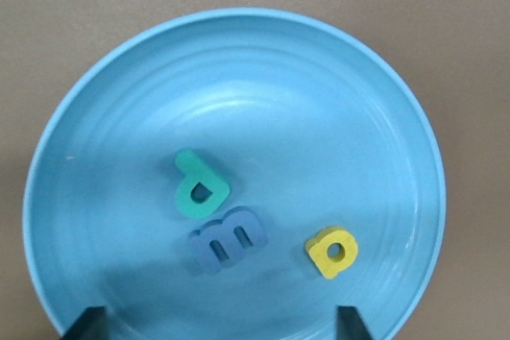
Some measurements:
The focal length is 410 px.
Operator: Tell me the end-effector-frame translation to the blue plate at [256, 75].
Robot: 1.4 centimetres to the right, 10.1 centimetres up, 3.7 centimetres forward
